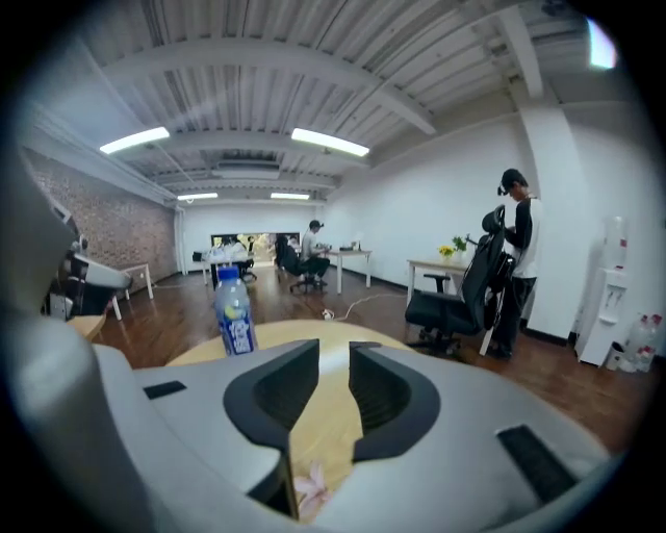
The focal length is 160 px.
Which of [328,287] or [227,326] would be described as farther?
[328,287]

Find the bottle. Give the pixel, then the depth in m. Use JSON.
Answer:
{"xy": [234, 312], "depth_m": 0.272}

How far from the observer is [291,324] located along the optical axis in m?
0.501

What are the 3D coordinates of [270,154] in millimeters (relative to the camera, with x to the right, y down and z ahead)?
(-1393, -2472, 2964)

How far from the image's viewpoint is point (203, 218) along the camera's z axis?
4.231 m

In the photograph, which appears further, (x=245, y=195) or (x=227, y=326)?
(x=245, y=195)

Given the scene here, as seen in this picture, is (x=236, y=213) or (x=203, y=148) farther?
(x=236, y=213)

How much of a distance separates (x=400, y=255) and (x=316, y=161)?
2.973m

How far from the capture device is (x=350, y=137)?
98.48 inches

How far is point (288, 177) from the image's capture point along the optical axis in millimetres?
4034

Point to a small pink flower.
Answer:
[310, 487]

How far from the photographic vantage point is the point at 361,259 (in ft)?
13.377

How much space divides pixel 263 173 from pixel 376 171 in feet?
8.313

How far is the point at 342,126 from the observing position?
2.166 m

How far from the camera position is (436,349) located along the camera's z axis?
1.176 meters

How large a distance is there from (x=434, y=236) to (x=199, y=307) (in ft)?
12.858

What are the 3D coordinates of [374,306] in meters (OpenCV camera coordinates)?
(0.615, 0.611, 2.257)

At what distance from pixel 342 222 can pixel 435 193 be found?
2.801m

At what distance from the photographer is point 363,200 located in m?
3.622
